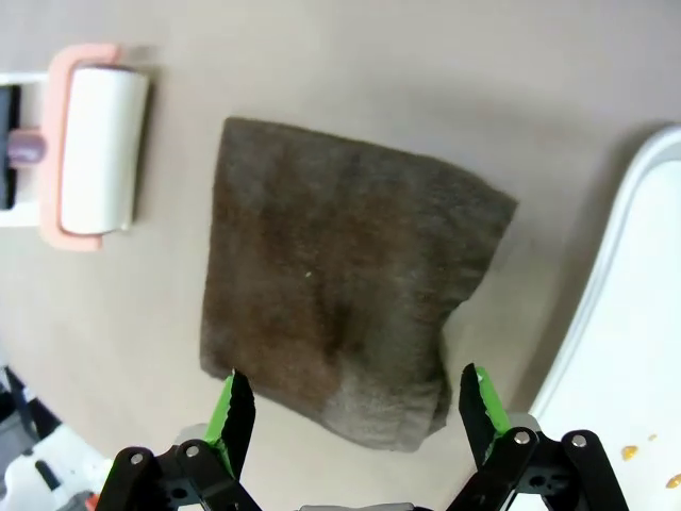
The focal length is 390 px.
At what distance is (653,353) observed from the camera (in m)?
0.159

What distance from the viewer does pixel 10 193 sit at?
0.618ft

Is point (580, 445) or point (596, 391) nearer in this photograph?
point (580, 445)

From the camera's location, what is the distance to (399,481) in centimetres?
23.6

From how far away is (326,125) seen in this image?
196 millimetres

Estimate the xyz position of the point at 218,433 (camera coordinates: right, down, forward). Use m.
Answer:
(-0.039, 0.054, 0.112)

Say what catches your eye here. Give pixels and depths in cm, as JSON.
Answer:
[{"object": "cloth", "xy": [341, 309], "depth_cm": 20.5}]

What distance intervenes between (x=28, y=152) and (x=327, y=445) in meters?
0.280

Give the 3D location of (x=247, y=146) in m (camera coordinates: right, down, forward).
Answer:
(-0.051, -0.064, 0.204)

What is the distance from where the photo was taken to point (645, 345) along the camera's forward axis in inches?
6.31

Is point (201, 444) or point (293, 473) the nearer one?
point (201, 444)

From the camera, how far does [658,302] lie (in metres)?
0.154

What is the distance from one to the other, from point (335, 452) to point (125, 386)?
8.40 inches

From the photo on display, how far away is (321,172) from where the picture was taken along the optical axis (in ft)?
0.629

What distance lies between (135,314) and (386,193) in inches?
8.95

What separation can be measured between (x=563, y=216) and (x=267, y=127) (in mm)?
159

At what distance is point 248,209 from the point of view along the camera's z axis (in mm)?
212

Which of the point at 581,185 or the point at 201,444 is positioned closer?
the point at 201,444
